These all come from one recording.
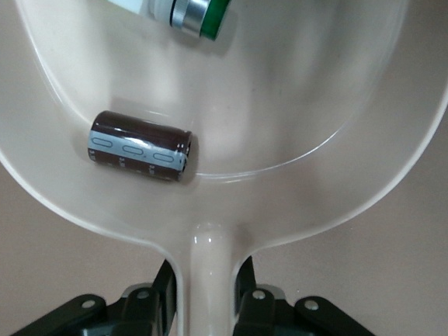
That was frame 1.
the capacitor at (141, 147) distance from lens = 17.8 cm
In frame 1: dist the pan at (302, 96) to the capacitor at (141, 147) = 10.4 cm
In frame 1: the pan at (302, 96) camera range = 18.8 cm
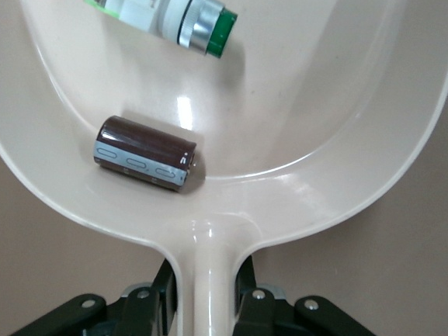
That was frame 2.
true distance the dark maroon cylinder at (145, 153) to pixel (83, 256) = 13.2 cm
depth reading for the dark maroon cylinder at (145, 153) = 24.2 cm
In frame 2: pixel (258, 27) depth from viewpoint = 23.9 cm
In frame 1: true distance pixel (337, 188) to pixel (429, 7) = 10.1 cm
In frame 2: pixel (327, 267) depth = 26.6 cm
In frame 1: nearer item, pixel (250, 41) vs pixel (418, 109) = pixel (418, 109)
